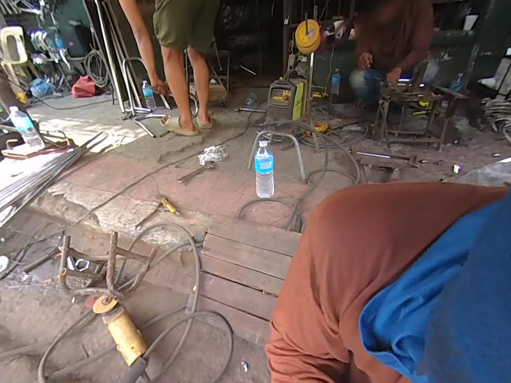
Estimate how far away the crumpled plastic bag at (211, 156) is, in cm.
155.4
